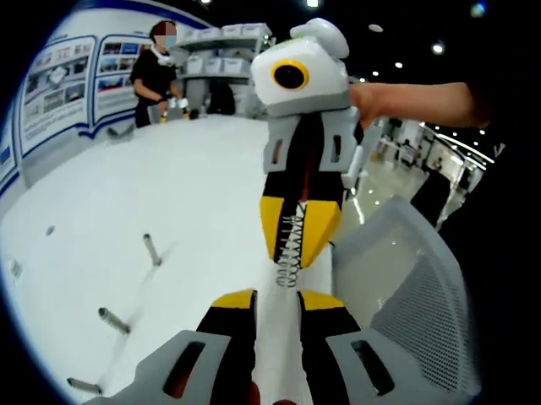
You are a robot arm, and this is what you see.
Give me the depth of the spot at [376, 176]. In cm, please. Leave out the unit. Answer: 308.2
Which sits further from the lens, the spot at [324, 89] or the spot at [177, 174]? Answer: spot at [177, 174]
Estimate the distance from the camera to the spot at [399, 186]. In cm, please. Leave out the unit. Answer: 301.7
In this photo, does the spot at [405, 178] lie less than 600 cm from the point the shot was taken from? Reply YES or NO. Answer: YES.
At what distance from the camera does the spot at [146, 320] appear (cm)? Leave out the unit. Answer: 14.7
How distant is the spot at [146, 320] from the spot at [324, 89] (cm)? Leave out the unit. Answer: 30.5
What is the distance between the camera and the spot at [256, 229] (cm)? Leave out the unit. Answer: 33.4
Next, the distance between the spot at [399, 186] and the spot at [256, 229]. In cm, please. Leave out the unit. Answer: 378.2
